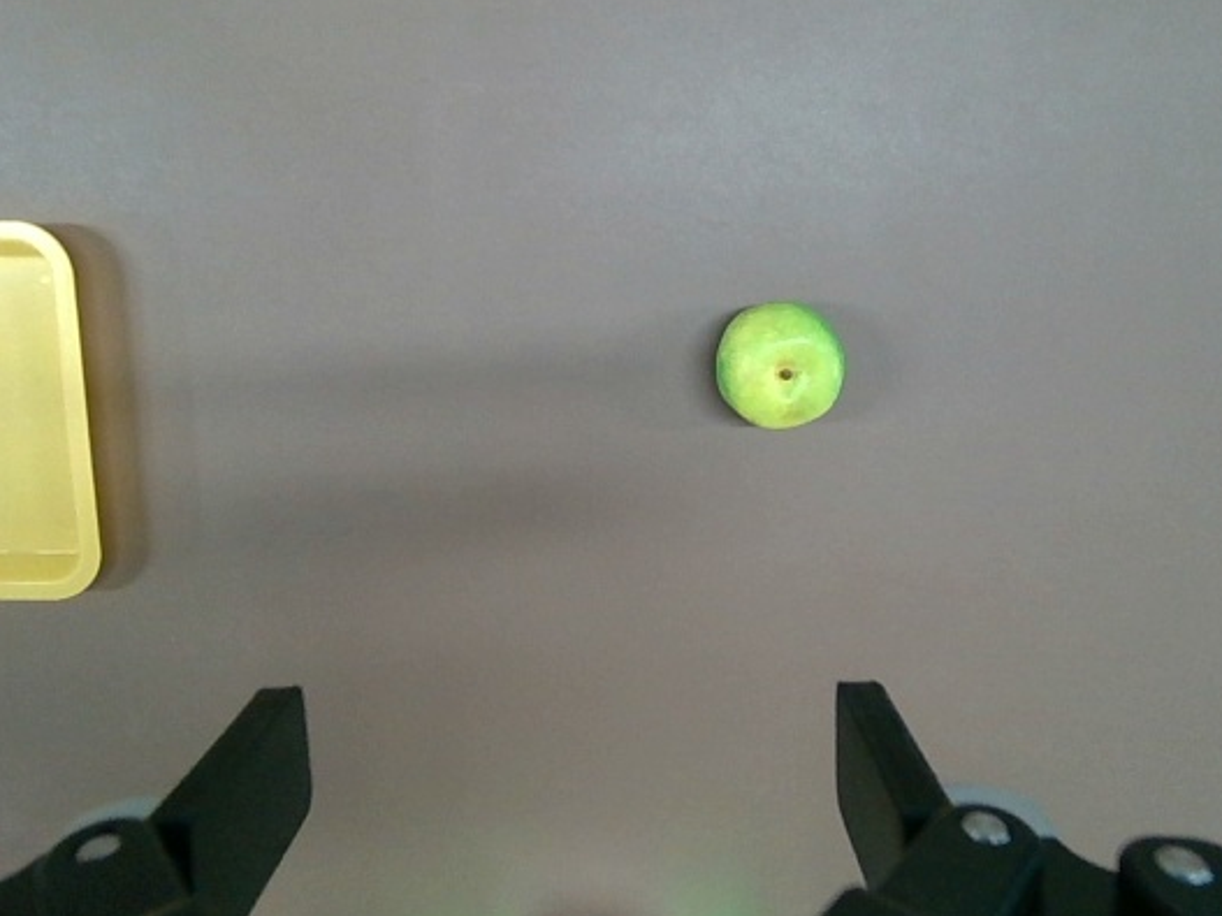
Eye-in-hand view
1. Across, is the green apple at (777, 365) bigger than 0.098 metres?
No.
2. In this picture, how far from the camera is the green apple at (777, 365)?
0.56 metres.
